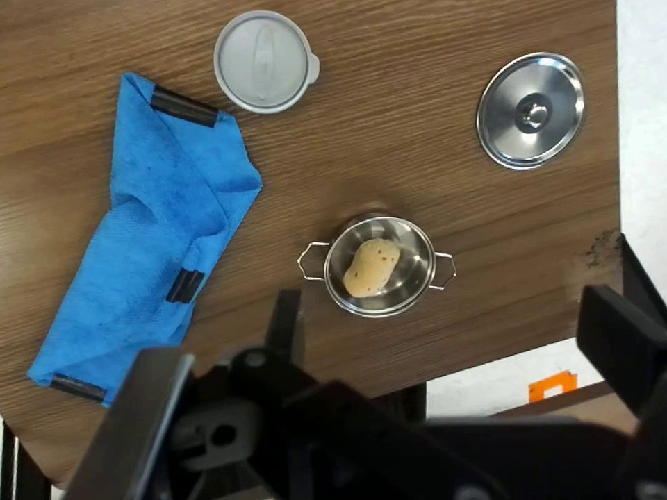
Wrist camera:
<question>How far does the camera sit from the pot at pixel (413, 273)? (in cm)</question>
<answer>About 48.4 centimeters</answer>
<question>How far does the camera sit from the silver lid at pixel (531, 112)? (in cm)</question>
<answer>About 43.5 centimeters</answer>
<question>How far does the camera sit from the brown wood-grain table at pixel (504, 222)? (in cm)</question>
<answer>About 47.9 centimeters</answer>
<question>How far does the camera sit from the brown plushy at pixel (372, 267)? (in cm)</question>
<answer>About 46.0 centimeters</answer>
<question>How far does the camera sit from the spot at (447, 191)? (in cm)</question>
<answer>About 46.0 centimeters</answer>
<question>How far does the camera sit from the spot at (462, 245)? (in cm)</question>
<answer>About 48.5 centimeters</answer>
